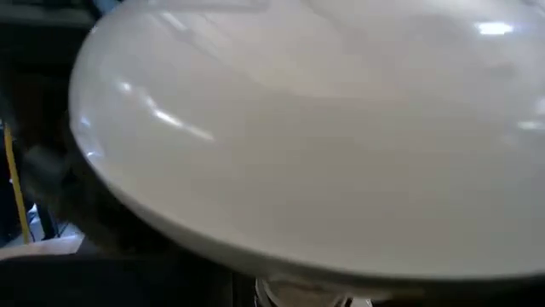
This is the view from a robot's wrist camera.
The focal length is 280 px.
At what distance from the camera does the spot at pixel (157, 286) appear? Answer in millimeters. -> 37 millimeters
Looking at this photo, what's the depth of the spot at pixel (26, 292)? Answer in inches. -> 1.5 inches
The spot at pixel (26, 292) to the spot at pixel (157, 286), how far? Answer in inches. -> 0.7 inches
